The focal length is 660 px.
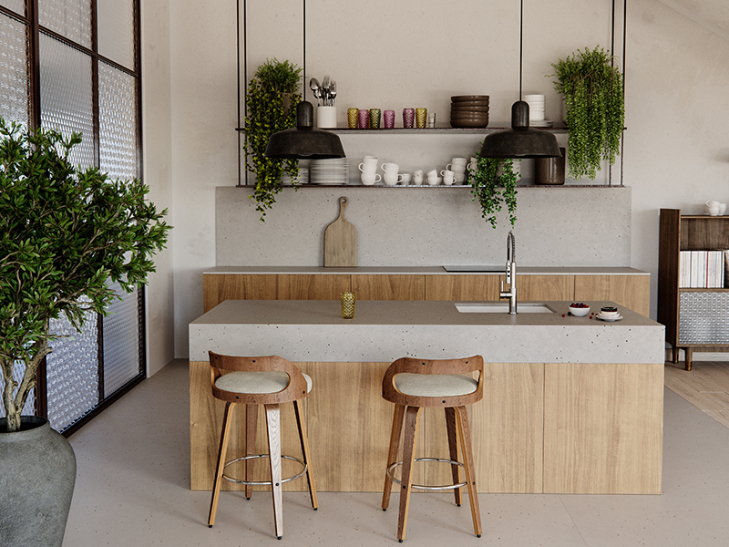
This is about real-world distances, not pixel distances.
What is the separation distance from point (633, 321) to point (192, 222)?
4074 millimetres

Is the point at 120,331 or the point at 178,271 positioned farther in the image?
the point at 178,271

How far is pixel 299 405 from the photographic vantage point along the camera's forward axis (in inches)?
118

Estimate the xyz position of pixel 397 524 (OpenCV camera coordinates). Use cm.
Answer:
(15, 114, 298)

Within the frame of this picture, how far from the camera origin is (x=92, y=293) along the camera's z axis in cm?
234

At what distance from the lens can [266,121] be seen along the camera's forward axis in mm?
5484

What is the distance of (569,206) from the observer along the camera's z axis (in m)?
5.99

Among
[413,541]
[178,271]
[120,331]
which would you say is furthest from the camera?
[178,271]

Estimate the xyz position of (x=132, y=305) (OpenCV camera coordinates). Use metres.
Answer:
(-1.85, 0.26, 5.26)

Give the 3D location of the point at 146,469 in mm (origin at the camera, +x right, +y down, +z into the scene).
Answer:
(-1199, 1079, 3611)

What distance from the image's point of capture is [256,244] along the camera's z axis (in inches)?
238

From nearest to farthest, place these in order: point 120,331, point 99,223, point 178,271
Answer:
point 99,223, point 120,331, point 178,271

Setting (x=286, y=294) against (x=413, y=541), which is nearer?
(x=413, y=541)

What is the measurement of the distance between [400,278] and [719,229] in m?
3.02

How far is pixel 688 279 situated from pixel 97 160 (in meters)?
4.88

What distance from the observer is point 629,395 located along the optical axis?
324 centimetres

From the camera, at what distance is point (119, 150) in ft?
16.1

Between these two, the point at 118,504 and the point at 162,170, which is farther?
the point at 162,170

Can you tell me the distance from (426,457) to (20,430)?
6.06 feet

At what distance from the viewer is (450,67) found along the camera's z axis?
19.2 ft

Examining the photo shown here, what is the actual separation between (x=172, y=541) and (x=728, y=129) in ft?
18.5

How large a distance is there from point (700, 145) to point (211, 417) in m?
4.95

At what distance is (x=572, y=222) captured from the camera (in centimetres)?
599
